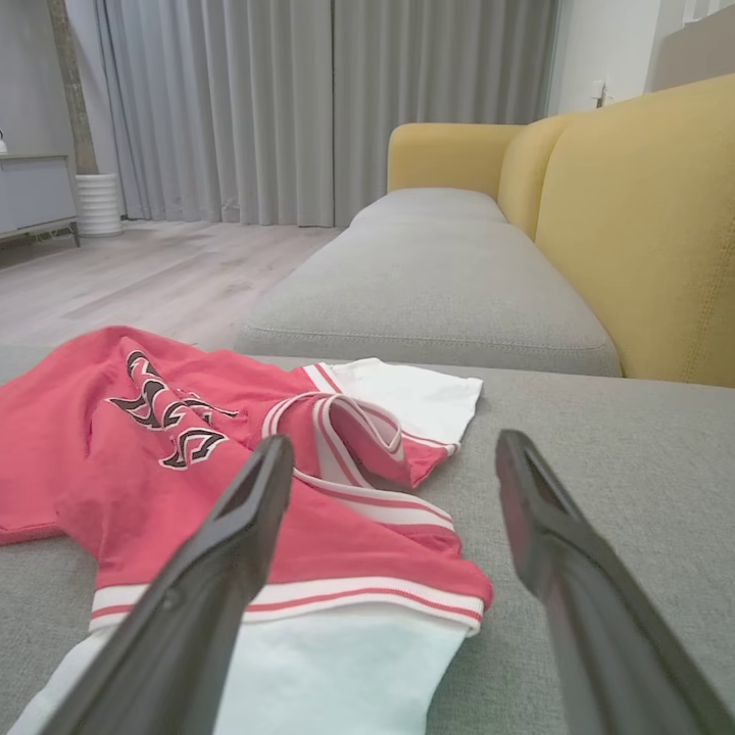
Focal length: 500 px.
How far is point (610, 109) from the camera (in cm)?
110.9
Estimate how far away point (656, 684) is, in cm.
5.9
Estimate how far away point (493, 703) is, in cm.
19.3
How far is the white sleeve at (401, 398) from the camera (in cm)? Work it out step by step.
Physical size ~ 12.4 cm
Opposite edges: (315, 382), (474, 413)
Apparent size = sqrt((474 - 315)**2 + (413 - 382)**2) = 162 px
Distance from the camera = focal length * physical size / apparent size = 500 * 12.4 / 162 = 38.3 cm
